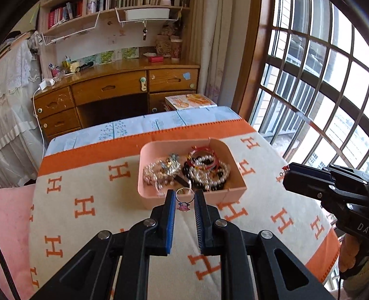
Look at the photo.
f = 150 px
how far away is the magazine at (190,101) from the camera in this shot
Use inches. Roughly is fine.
Looks like 31 inches.

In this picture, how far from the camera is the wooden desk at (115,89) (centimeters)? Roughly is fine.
Close to 79 centimeters.

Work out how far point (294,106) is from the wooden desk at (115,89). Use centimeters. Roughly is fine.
About 99 centimeters, straight-line.

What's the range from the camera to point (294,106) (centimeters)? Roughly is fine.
The camera is 56 centimeters from point (294,106).

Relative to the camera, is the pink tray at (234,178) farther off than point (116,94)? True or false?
false

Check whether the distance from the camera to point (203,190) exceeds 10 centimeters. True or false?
true

